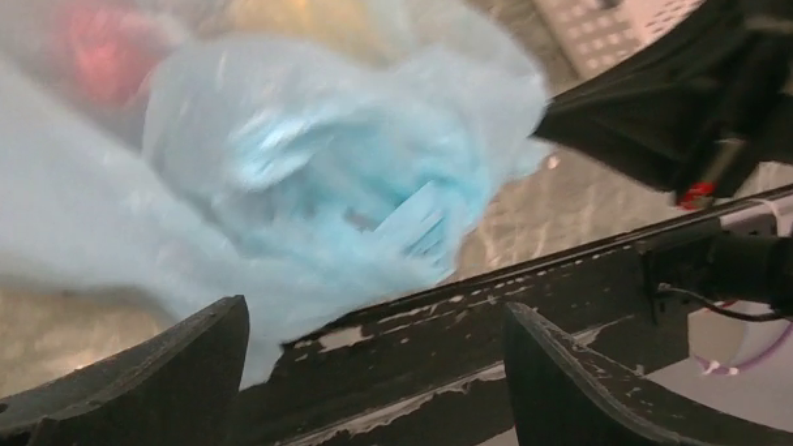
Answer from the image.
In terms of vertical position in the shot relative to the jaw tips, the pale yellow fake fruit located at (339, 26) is further up.
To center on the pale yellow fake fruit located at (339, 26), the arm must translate left.
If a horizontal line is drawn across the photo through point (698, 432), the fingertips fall above it.
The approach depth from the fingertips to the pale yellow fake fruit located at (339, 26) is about 17.9 cm.
